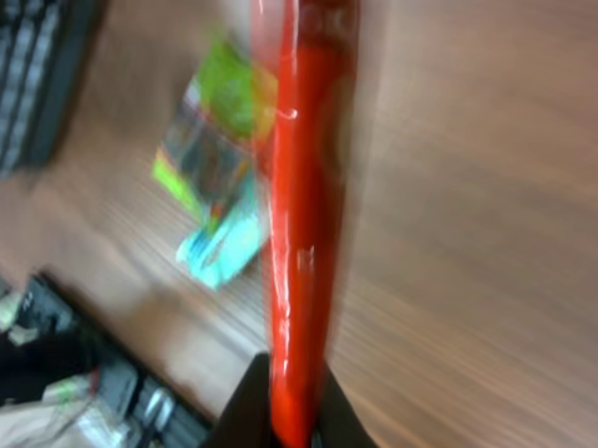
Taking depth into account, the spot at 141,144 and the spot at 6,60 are 17.3 cm apart.
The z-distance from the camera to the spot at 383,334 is 34.9 cm.
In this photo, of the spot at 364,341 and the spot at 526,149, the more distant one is the spot at 364,341.
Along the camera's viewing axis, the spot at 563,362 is 29.1 cm out.
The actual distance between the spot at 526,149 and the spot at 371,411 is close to 24.9 cm.
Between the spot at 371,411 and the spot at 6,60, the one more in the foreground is the spot at 371,411.
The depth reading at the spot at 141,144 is 47.1 cm.
